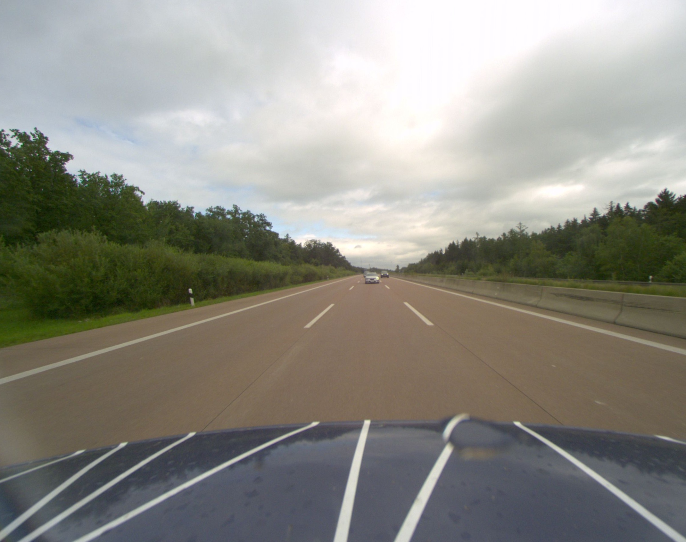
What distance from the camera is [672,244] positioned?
121ft

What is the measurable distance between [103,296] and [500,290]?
20246 mm

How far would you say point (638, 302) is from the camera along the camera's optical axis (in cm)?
637

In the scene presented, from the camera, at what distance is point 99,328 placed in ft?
34.3

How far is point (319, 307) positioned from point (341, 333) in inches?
233

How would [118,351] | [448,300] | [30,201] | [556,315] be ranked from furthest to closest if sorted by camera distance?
[30,201] > [448,300] > [556,315] > [118,351]

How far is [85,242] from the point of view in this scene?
53.2ft

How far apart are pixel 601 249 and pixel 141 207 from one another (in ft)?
238

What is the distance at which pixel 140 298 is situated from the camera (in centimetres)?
1740

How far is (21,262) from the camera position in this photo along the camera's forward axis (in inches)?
553

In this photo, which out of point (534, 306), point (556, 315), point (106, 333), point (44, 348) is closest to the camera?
point (44, 348)

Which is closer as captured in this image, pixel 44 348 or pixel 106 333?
pixel 44 348

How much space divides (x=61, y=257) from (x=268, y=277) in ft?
67.2

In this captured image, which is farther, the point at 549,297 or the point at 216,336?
the point at 549,297

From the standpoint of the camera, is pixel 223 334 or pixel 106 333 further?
pixel 106 333

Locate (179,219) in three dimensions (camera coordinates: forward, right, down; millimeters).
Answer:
(53845, -28085, -8851)

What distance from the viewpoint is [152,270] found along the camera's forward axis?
19.4 meters

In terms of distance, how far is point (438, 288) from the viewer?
24168mm

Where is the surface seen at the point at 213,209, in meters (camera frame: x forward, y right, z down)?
(83.23, -34.55, -16.60)

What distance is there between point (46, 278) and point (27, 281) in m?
0.99

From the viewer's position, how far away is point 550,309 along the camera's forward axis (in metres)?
9.55

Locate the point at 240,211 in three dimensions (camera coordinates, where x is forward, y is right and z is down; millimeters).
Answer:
(77976, -25864, -15165)

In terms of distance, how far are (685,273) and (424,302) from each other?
4244 centimetres
